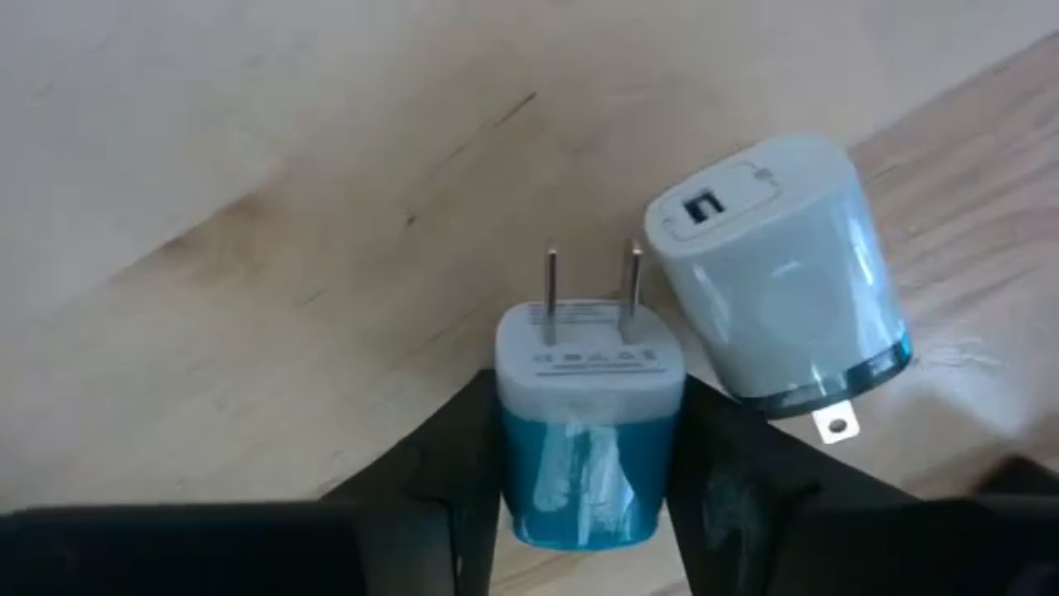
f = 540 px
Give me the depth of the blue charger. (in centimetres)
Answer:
8.2
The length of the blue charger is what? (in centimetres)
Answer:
4.2
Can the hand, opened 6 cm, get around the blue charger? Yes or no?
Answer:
yes
